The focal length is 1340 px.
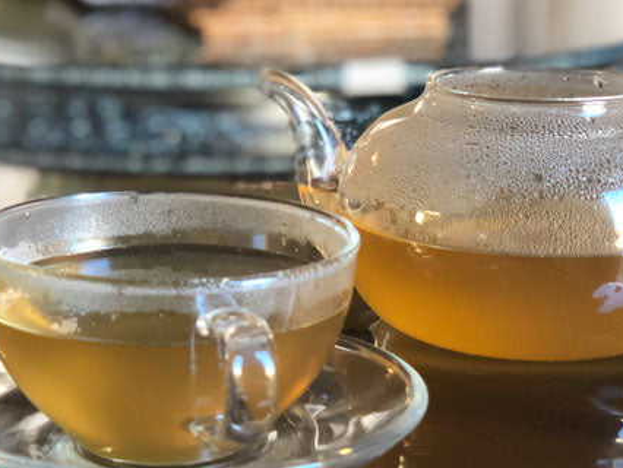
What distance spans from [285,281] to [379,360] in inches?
3.3

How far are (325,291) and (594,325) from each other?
0.12m

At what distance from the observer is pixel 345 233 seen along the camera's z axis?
14.3 inches

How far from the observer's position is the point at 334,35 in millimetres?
1165

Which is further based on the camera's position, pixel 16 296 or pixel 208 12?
pixel 208 12

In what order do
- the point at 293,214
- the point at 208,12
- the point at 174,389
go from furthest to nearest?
1. the point at 208,12
2. the point at 293,214
3. the point at 174,389

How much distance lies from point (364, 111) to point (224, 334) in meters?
0.29

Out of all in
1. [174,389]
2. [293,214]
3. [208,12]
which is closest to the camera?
[174,389]

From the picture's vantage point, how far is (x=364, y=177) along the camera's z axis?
1.47ft

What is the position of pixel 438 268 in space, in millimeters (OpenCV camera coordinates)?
(39, 11, 416)

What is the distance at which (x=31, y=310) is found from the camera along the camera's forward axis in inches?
12.9

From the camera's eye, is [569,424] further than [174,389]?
Yes

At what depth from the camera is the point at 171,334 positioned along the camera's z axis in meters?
0.32

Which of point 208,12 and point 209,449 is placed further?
point 208,12

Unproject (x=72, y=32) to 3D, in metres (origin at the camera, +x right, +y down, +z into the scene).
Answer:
(-0.22, -0.18, 1.22)

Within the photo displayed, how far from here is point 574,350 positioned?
424 millimetres

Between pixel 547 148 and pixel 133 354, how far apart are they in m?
0.17

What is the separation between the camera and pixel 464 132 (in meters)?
0.43

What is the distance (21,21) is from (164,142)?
348 millimetres

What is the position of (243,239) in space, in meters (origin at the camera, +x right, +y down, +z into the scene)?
(-0.02, 0.00, 0.39)

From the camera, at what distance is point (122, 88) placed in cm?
95

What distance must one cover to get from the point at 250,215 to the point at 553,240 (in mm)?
94

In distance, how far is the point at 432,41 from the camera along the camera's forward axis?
112 centimetres
